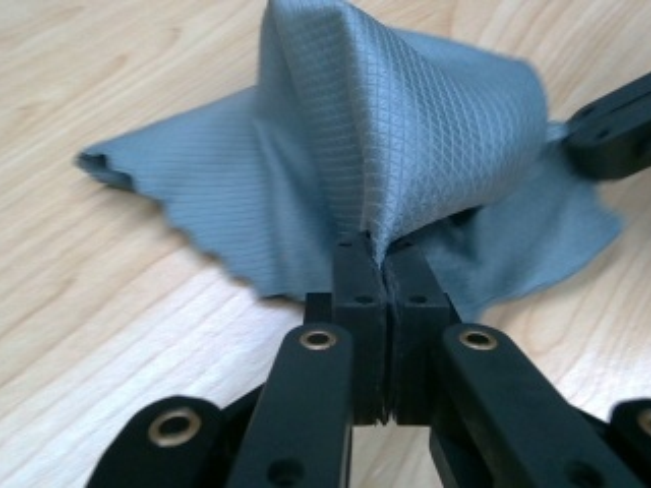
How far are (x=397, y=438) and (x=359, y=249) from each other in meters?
0.06

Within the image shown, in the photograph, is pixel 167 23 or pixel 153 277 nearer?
pixel 153 277

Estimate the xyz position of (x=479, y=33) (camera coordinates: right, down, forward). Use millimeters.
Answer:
(81, -111, 231)

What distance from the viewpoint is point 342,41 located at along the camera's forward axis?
101mm

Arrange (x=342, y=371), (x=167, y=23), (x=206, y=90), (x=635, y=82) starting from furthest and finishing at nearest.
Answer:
(x=167, y=23) → (x=206, y=90) → (x=635, y=82) → (x=342, y=371)

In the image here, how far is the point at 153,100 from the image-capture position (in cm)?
20.1

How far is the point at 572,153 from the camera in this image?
0.485 feet

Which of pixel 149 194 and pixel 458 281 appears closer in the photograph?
pixel 458 281

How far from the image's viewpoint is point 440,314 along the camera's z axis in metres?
0.08

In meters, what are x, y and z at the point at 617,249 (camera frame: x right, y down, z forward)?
(0.104, 0.002, 0.156)

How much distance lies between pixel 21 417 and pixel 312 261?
9.4 centimetres

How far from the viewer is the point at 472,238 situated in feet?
0.48

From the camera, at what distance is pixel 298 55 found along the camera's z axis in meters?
0.12

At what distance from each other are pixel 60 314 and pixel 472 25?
0.771ft

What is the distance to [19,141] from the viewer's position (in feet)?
0.61

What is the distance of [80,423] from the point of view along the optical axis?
12.4cm

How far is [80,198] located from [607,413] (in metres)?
0.19

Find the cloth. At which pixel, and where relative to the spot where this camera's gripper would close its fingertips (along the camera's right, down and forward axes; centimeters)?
(405, 131), offset (0.8, -3.3, -1.5)
